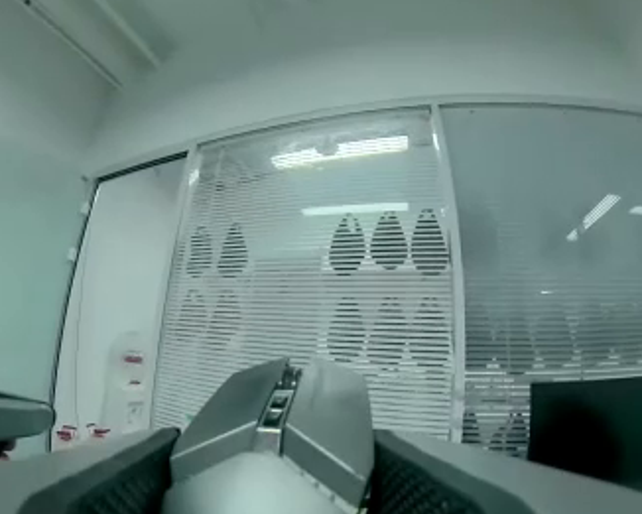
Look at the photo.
foreground pick, the spot at <217, 40> vs the spot at <404, 95> ... spot at <404, 95>
depth at the spot at <455, 379> (feet) ... 3
greater camera distance (the spot at <197, 335>, the spot at <67, 87>) ... spot at <67, 87>
